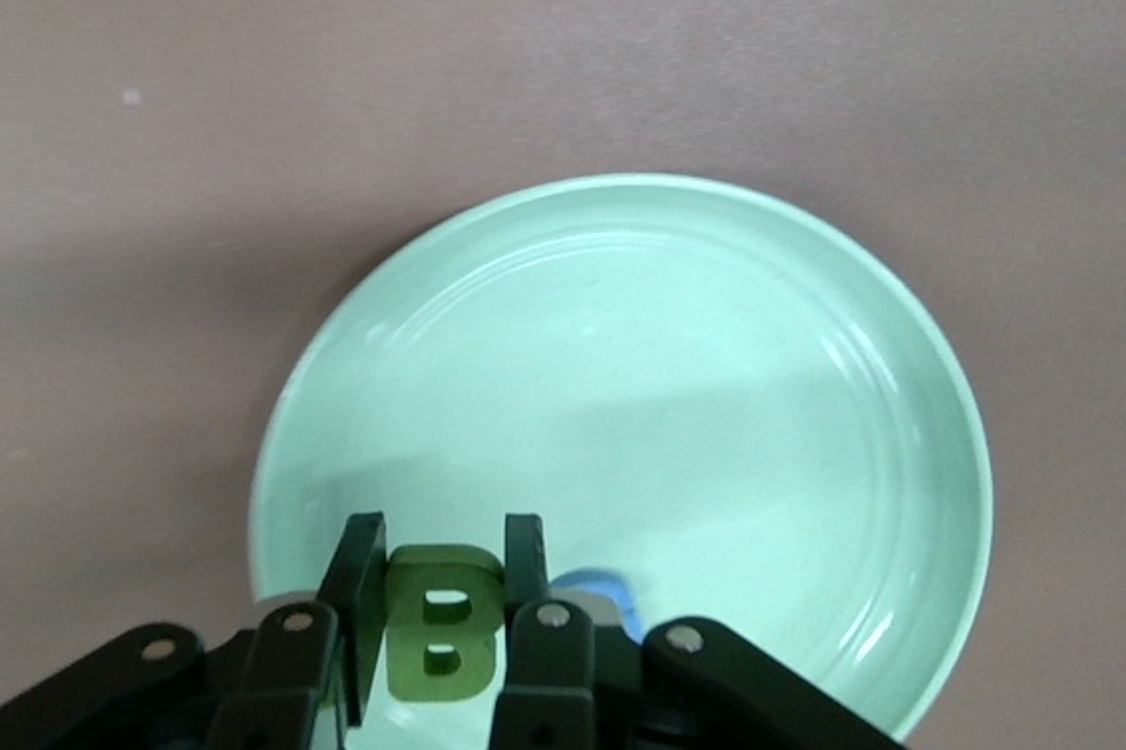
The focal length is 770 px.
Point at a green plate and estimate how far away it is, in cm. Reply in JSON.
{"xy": [669, 367], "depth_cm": 21.7}
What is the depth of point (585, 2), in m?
0.206
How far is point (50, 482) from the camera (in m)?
0.222
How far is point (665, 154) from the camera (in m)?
0.213
